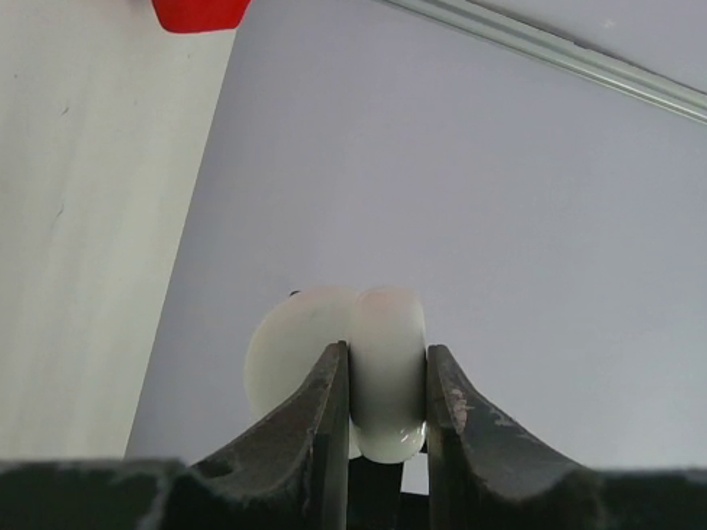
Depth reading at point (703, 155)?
Depth: 816 millimeters.
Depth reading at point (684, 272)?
The depth is 826 millimeters.
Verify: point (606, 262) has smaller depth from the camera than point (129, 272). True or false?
False.
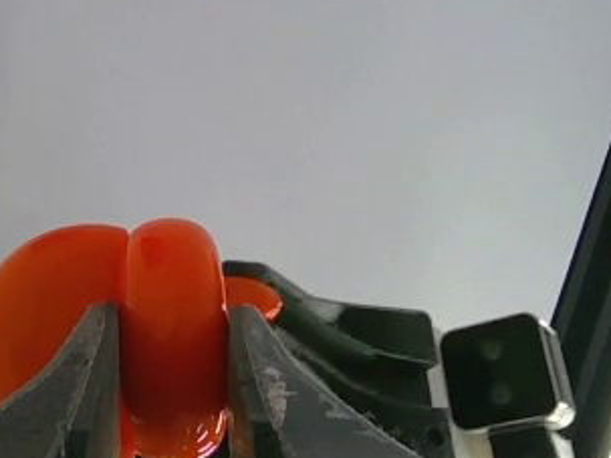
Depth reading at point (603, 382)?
Depth: 2482 millimeters.
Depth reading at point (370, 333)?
The depth is 284 millimeters.
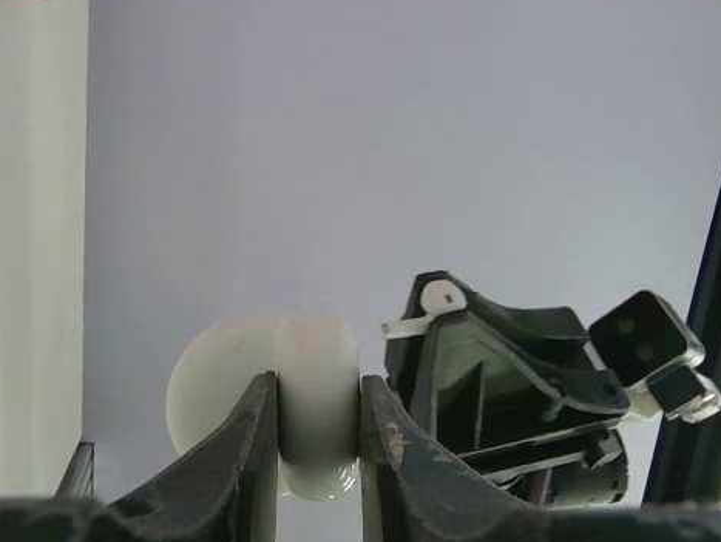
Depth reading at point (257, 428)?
Depth: 103 millimeters.
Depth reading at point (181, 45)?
The depth is 731 millimeters.
